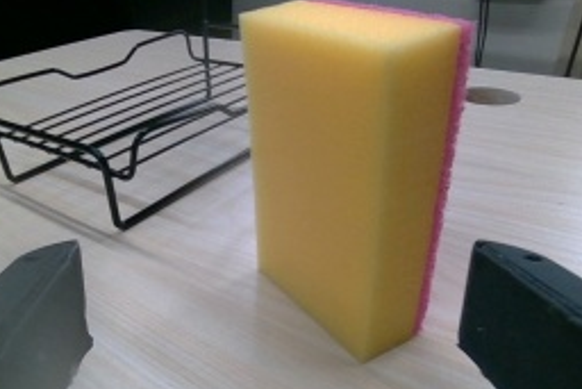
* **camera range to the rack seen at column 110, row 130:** 38.7 cm.
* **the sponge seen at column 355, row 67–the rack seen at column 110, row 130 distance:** 29.1 cm.
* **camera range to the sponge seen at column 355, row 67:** 12.7 cm.
